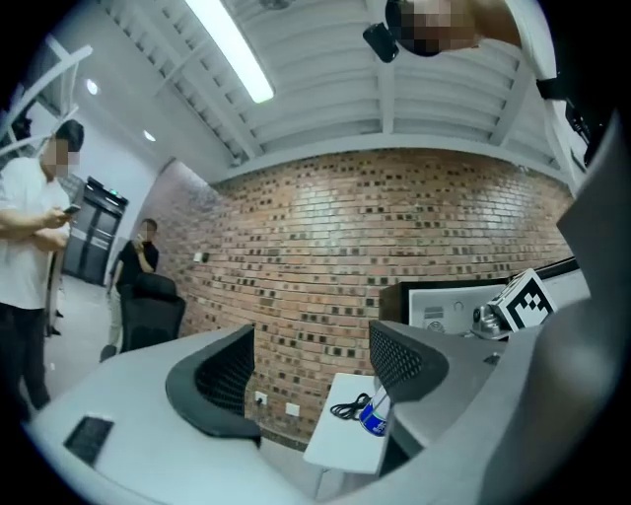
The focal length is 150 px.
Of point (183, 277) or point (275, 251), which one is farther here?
point (183, 277)

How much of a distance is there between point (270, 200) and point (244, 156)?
41.18 inches

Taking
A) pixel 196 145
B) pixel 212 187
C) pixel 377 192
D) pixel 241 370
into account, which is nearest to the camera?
pixel 241 370

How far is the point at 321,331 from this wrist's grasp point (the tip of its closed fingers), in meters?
0.85

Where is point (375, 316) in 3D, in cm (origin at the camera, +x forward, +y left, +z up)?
(78.1, -35.5, -38.2)

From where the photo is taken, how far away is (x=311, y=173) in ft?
4.19

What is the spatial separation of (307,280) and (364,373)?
26.20 inches

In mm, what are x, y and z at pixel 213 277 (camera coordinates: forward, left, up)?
(1217, 921, -258)

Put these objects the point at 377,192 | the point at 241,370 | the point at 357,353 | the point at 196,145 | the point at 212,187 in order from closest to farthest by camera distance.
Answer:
the point at 241,370 → the point at 357,353 → the point at 377,192 → the point at 196,145 → the point at 212,187

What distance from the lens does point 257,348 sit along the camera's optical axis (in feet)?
2.96

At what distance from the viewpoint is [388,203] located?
0.98 metres

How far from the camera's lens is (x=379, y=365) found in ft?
0.24

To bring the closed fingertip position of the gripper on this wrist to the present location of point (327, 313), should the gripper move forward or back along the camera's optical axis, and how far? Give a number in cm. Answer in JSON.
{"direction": "forward", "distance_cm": 75.3}

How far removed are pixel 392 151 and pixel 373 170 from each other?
33.6 centimetres

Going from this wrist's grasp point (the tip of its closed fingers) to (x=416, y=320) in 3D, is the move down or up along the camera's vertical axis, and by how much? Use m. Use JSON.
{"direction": "down", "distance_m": 0.226}

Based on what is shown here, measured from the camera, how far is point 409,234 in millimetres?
868

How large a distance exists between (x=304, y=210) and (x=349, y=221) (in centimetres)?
37.1

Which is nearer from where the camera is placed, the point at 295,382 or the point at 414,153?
the point at 295,382

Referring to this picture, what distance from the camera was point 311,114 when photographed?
132.3 centimetres

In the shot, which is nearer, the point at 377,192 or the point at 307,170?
the point at 377,192

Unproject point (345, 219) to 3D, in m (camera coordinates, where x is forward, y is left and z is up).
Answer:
(1.031, -0.228, 0.215)

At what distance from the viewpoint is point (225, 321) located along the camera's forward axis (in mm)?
1043

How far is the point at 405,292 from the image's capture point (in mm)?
362

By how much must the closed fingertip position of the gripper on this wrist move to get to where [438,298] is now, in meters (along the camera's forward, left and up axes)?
(0.381, -0.504, -0.146)

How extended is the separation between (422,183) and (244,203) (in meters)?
1.61

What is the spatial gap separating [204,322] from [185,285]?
1.745 ft

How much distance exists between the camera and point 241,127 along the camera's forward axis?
133.6 cm
